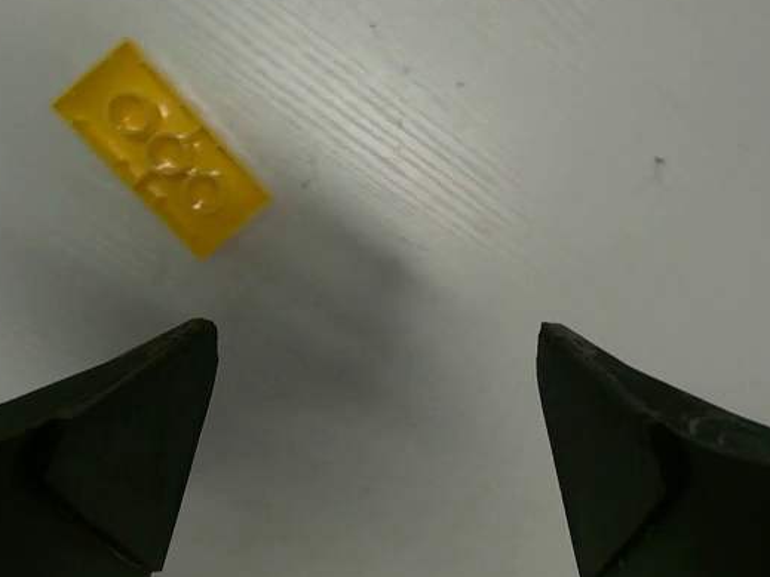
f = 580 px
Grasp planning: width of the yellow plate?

About 3.1 centimetres

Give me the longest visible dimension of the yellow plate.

About 6.3 centimetres

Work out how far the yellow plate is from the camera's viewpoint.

About 17.6 centimetres

